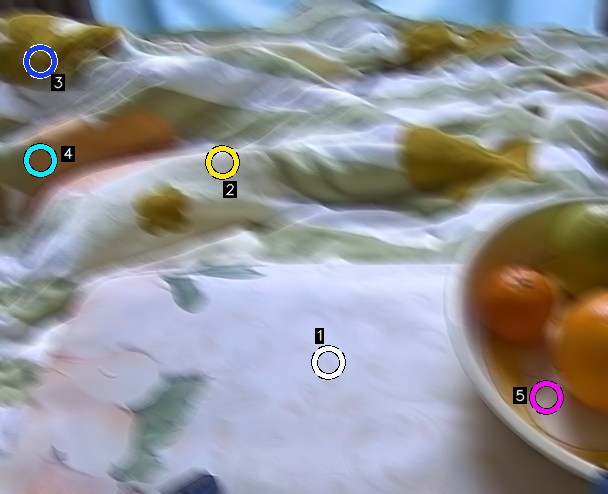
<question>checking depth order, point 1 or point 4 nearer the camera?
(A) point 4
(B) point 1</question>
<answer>B</answer>
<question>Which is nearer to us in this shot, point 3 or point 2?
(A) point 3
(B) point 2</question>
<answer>B</answer>
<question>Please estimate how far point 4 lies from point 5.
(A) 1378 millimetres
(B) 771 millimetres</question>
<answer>B</answer>
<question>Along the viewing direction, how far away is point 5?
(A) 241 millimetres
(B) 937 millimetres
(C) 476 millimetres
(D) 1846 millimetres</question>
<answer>A</answer>
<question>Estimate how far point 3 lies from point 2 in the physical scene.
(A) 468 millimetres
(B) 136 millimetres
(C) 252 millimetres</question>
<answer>A</answer>
